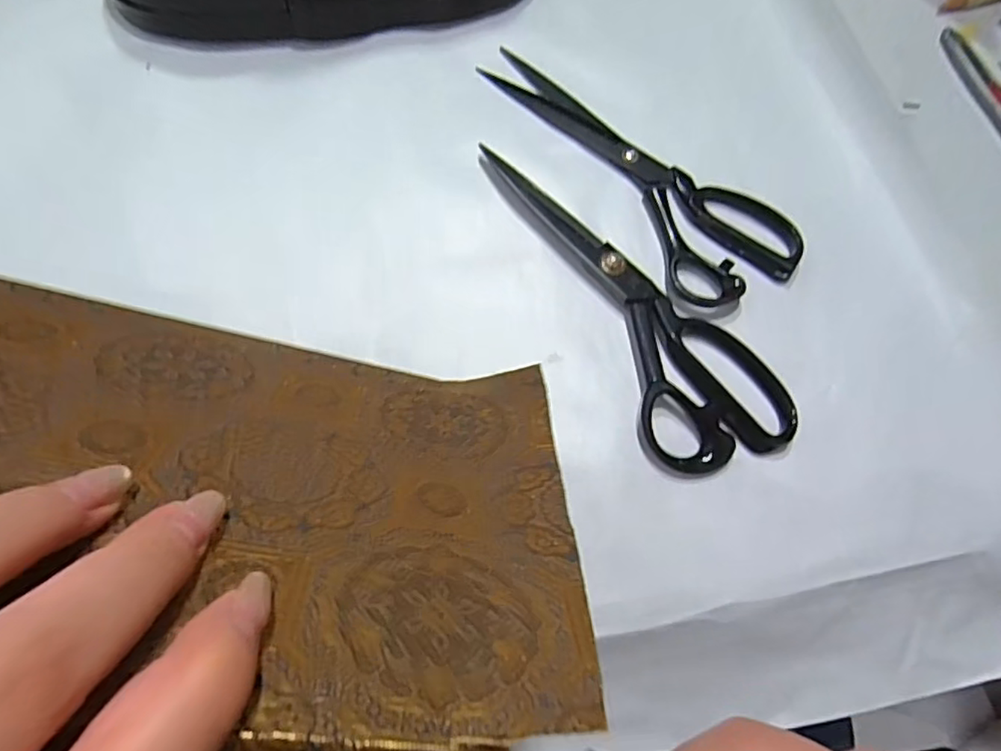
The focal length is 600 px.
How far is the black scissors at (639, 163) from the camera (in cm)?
38.9
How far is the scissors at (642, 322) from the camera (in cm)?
35.4
